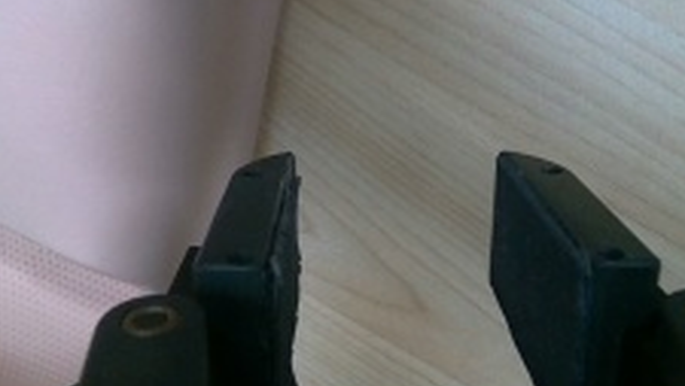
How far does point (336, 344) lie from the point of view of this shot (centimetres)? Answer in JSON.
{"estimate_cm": 19.6}

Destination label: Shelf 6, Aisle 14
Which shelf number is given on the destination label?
Shelf 6

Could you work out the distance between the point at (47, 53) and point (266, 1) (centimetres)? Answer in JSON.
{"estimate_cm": 6.6}

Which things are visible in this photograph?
The photograph shows two black gripper fingers, a pale wood-grain surface, and a pale pink item with a smooth part and a dotted part.

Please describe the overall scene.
Two dark gripper fingers extend from the bottom of the view, spread apart above a light surface with a wood-grain pattern. A pale pink item occupies the left side, with a smooth upper part and a dotted texture towards the lower left. Nothing is held between the fingers.

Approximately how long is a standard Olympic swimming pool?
A standard Olympic swimming pool is 50 metres long.

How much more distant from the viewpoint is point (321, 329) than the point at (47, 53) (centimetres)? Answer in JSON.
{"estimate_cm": 7.2}

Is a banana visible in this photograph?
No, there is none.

